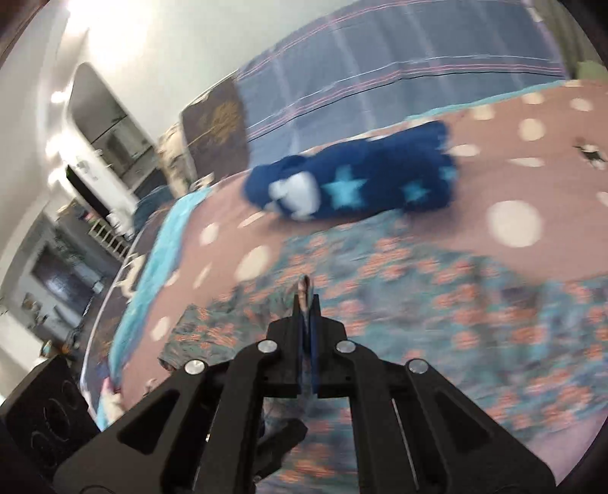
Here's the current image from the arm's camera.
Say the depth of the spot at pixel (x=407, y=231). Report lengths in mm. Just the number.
268

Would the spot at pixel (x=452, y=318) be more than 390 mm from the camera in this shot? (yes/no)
no

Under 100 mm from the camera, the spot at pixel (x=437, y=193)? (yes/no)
no

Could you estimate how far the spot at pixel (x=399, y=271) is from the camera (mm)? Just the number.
246

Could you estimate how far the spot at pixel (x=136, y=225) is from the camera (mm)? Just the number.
1083

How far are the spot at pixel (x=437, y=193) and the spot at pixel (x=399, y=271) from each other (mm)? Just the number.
100

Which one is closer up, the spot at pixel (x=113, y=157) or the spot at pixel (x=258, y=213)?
spot at pixel (x=258, y=213)

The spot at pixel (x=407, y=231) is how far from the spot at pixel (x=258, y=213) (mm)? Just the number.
397

